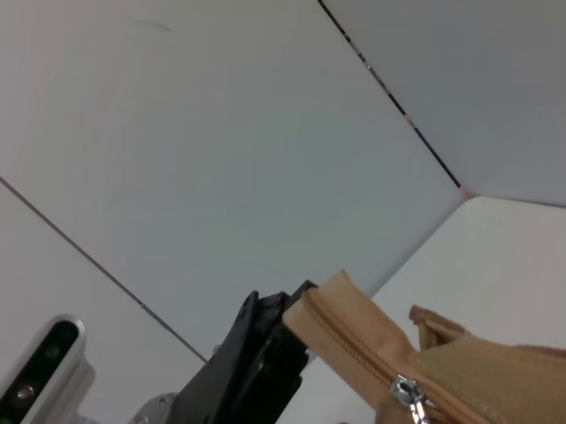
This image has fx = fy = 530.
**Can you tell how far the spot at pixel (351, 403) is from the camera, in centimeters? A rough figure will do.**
approximately 59 centimeters

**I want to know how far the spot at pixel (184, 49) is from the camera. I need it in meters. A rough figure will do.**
approximately 0.60 meters

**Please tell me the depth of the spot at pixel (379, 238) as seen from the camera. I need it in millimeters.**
approximately 710 millimeters

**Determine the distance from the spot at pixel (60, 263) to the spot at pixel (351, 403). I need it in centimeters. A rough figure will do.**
approximately 35 centimeters

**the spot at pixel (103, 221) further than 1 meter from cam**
no

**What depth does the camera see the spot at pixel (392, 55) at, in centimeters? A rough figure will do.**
approximately 62 centimeters

